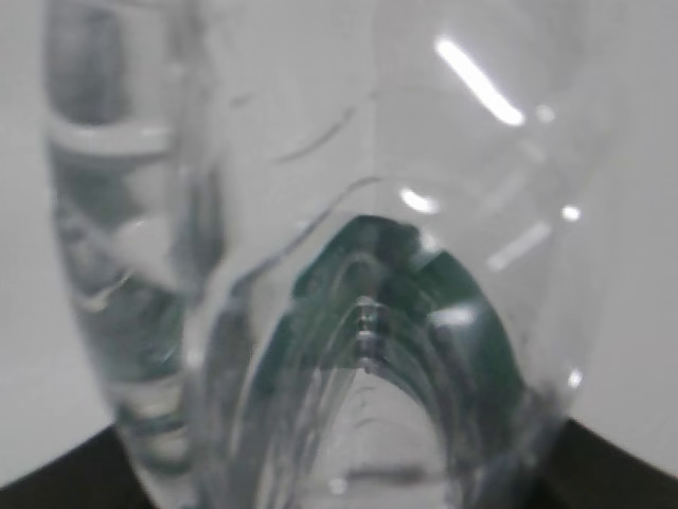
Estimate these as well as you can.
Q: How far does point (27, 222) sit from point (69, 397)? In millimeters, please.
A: 117 mm.
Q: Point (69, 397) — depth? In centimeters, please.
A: 32 cm.
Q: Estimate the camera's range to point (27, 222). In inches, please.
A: 11 in.
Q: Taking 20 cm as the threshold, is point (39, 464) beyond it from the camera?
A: Yes.
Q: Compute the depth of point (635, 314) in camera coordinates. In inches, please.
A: 11 in.
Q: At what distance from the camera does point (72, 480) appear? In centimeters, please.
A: 6 cm.
